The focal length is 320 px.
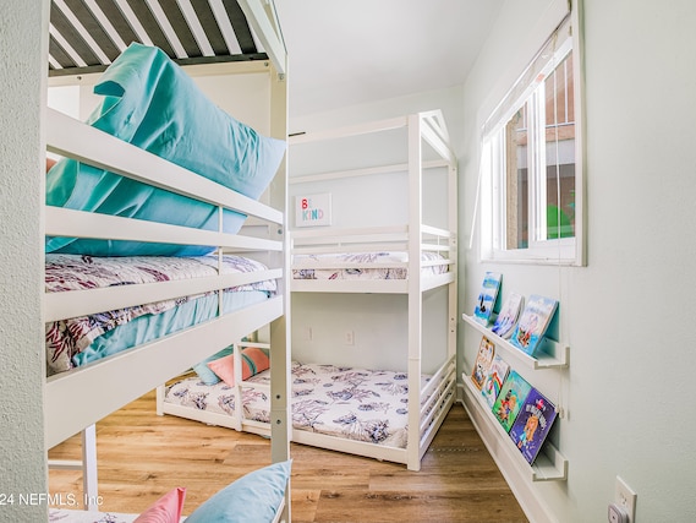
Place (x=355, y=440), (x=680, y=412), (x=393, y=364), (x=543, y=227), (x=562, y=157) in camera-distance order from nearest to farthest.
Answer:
1. (x=680, y=412)
2. (x=562, y=157)
3. (x=543, y=227)
4. (x=355, y=440)
5. (x=393, y=364)

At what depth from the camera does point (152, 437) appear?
202 centimetres

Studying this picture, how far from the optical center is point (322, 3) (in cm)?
164

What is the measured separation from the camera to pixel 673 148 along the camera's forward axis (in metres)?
0.66

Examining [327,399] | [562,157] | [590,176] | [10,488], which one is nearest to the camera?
[10,488]

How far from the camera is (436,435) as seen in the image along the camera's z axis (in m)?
1.93

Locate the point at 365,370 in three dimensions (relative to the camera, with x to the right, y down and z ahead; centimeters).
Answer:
(15, 90, 262)

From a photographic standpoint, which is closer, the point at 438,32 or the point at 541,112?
the point at 541,112

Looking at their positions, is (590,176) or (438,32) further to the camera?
(438,32)

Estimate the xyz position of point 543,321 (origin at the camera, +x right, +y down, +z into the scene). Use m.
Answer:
(0.74, 0.23, 1.18)

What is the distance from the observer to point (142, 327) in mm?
568

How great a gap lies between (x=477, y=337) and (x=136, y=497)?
2.00 metres

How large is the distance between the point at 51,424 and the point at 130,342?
0.53 ft

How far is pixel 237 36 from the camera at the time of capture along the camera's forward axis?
1257mm

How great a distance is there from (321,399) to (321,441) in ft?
1.04

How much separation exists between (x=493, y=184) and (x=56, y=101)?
2560 millimetres

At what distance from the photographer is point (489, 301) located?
1748 mm

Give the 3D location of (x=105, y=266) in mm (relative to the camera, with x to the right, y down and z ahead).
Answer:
(-401, 8, 551)

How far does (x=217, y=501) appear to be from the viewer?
76 centimetres

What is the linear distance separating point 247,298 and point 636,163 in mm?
1104

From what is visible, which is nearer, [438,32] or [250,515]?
[250,515]

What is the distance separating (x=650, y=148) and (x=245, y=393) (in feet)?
7.36

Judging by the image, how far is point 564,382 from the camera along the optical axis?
110 cm
